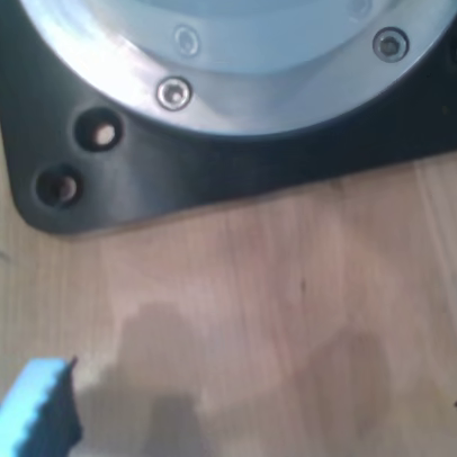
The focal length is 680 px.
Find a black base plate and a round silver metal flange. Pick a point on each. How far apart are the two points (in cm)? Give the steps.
Black base plate: pixel (449, 105), depth ≈ 16.8 cm
Round silver metal flange: pixel (289, 86), depth ≈ 14.8 cm
Difference in the image plane ≈ 3.9 cm
Depth difference = 16.8 - 14.8 = 2.0 cm
Total distance = √(difference in the image plane² + depth difference²) = √(3.9² + 2.0²) = 4.4 cm
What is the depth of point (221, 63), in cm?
13.2
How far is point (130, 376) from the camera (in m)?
0.172
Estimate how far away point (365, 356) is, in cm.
17.0
